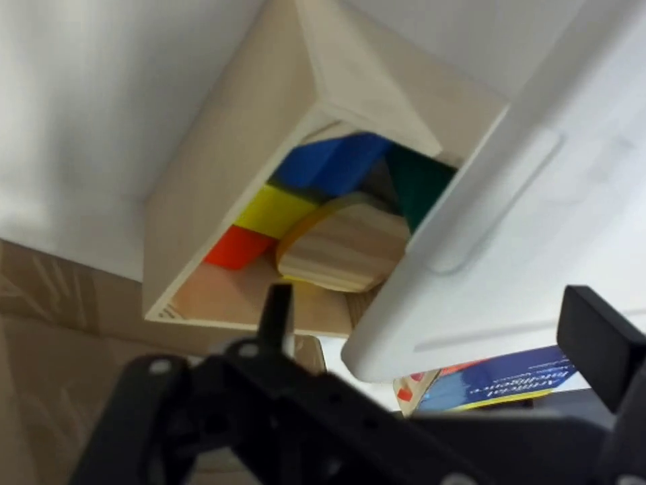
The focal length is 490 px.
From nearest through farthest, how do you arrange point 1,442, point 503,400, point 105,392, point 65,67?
point 1,442 → point 65,67 → point 105,392 → point 503,400

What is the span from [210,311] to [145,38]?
0.366 feet

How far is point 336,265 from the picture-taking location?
0.23 metres

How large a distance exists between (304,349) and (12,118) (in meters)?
0.26

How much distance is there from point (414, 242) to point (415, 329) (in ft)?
0.14

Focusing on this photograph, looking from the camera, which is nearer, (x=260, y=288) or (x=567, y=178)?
(x=567, y=178)

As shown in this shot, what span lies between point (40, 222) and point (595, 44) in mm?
233

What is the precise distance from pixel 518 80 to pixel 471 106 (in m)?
0.04

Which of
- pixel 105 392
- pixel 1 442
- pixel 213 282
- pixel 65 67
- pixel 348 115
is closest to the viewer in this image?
pixel 348 115

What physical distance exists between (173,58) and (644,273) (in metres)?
0.28

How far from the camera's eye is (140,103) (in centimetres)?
19.0

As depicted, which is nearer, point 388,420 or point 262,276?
point 388,420

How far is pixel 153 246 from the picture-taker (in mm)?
209

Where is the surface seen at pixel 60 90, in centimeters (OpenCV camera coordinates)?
(-9.4, -5.5, 18.0)

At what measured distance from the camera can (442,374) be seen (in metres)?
0.42

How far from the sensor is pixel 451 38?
18.8 centimetres

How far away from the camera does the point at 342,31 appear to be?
0.15m

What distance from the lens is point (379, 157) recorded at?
190 millimetres

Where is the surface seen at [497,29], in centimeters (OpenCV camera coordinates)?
(6.7, -8.2, 18.9)

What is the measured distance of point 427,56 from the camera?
187 mm

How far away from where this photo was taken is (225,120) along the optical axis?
173 mm

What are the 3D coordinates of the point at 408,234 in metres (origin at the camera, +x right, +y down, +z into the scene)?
(0.039, -0.004, 0.226)

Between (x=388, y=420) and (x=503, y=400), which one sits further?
(x=503, y=400)
